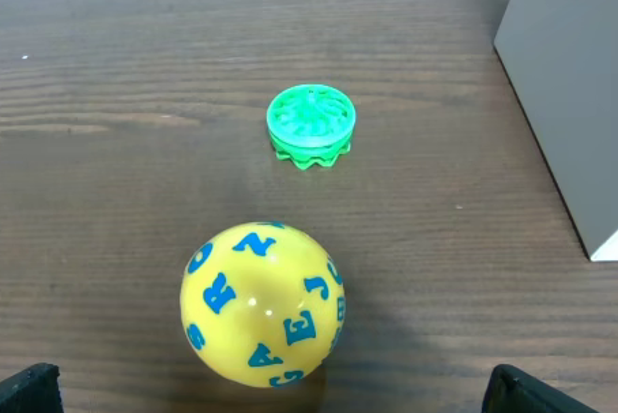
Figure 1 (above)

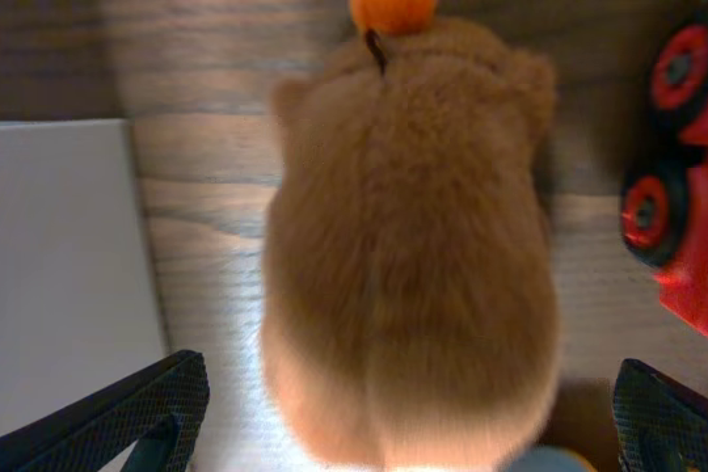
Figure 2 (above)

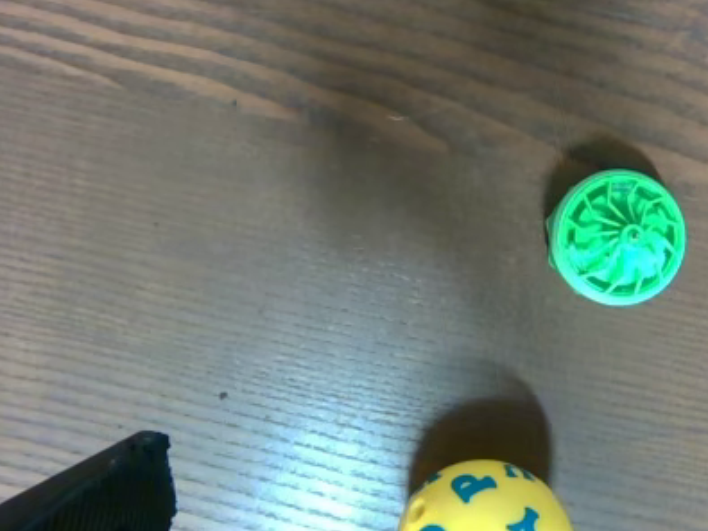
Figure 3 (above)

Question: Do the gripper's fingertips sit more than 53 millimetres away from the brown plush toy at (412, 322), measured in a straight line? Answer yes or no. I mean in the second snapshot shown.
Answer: No.

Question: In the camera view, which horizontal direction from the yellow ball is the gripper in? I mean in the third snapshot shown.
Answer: Left.

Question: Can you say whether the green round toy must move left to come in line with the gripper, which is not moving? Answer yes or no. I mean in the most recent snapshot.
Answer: Yes.

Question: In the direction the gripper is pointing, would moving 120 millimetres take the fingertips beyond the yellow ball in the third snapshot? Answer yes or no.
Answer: Yes.

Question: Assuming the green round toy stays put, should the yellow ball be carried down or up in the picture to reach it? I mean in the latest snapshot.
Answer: Up.

